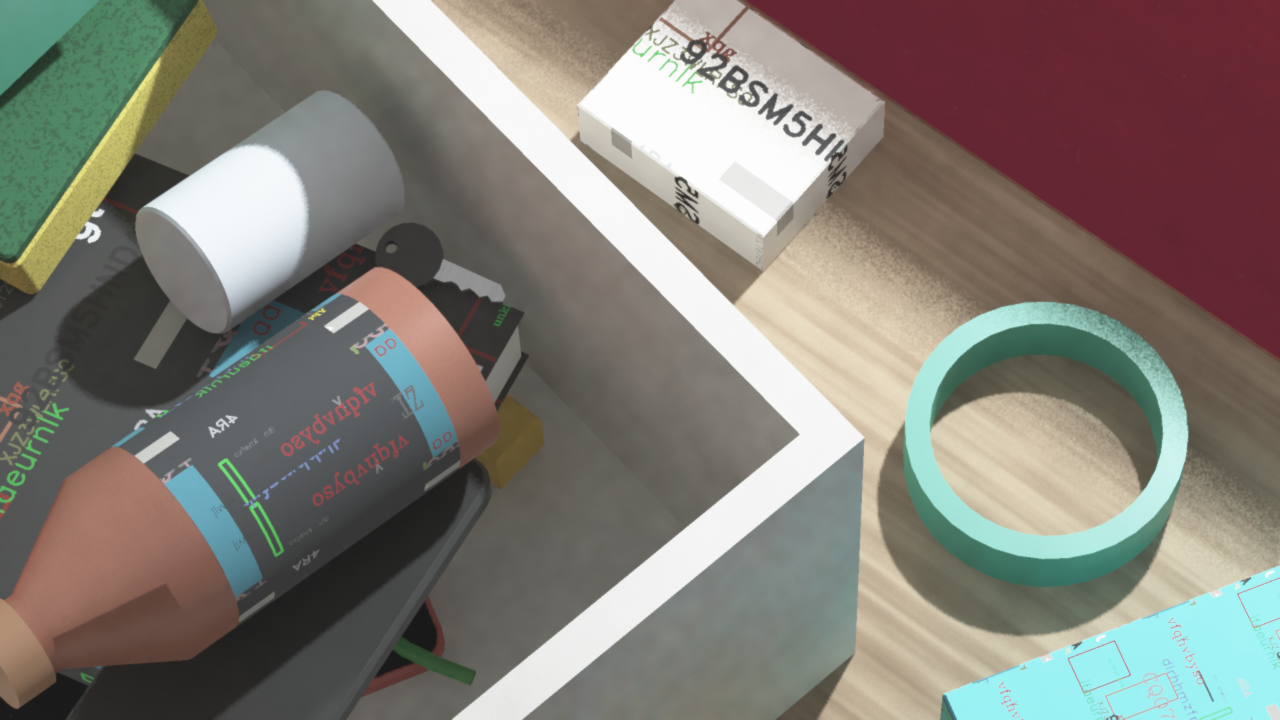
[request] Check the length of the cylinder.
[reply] Roughly 8 centimetres.
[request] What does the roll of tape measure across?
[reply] Roughly 9 centimetres.
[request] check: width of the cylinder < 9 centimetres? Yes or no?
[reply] Yes.
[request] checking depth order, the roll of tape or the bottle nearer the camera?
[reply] The bottle.
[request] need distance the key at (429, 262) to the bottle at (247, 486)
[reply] Roughly 14 centimetres.
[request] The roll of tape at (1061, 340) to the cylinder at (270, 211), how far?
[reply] Roughly 28 centimetres.
